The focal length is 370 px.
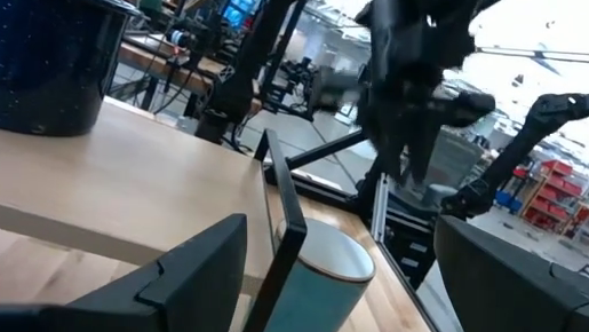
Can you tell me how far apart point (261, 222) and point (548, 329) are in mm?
205

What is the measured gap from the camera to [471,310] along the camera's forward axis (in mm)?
84

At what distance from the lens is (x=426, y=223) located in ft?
2.949

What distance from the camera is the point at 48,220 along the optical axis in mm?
170

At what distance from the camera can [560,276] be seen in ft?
0.216

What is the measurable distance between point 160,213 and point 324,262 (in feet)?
0.474

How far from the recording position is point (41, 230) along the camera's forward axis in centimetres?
17.0

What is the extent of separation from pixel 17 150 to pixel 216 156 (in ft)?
0.507

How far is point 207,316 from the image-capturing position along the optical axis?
0.254ft

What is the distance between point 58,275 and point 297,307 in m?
0.212

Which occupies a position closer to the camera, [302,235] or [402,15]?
[302,235]

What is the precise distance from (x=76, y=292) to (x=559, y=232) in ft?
14.898

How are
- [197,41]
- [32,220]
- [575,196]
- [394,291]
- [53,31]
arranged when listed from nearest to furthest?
[32,220] < [53,31] < [394,291] < [197,41] < [575,196]

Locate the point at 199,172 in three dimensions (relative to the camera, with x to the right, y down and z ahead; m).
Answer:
(-0.073, 0.005, 0.290)

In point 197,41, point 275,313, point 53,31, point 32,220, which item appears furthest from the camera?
point 197,41

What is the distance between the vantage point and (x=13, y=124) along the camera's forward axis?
221 millimetres

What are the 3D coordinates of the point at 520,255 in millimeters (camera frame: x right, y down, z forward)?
(48, 19, 76)

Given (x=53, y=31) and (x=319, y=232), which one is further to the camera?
(x=319, y=232)

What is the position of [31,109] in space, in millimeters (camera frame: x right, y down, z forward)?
(-153, -33, 222)

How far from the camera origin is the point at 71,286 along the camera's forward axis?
32.6 centimetres

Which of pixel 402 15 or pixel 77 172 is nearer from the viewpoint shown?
pixel 77 172

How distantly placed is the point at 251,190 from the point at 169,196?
78 millimetres

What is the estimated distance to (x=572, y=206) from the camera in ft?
12.082
